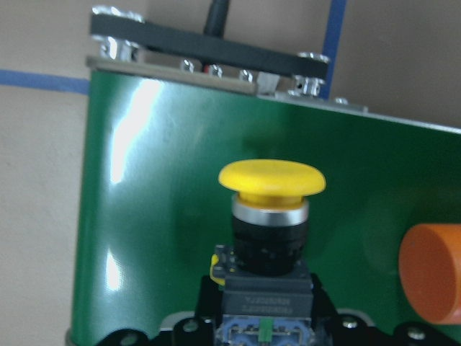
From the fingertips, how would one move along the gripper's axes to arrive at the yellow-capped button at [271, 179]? 0.2 cm right, then 5.9 cm up, then 3.0 cm back
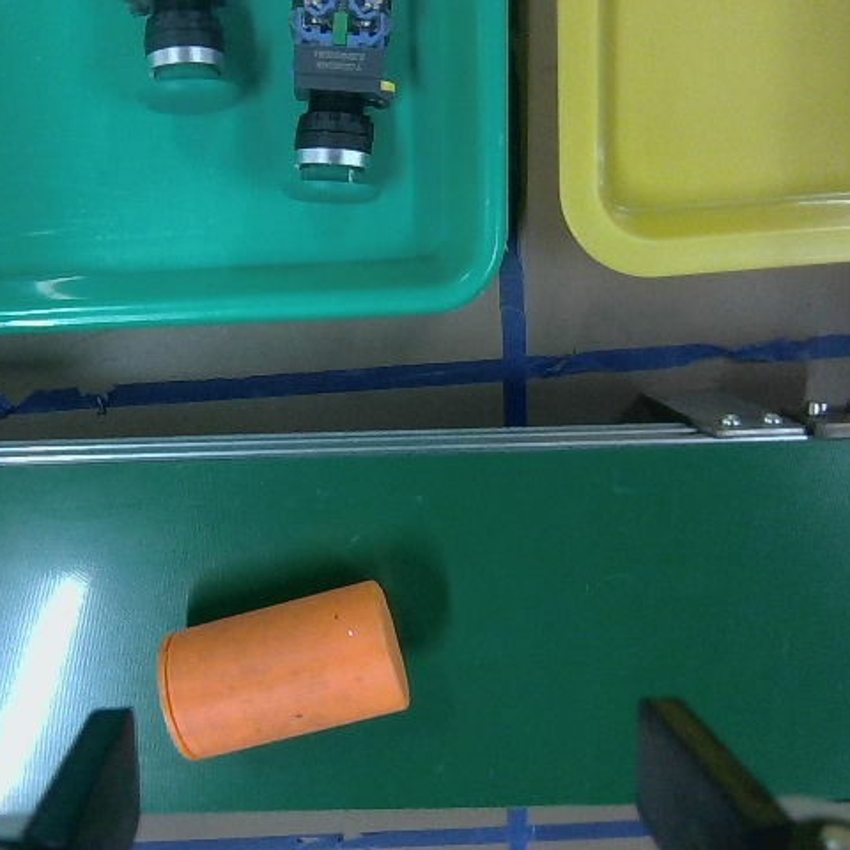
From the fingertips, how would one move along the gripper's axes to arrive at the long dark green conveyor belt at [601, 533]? 8.9 cm right, then 0.3 cm up, then 14.0 cm forward
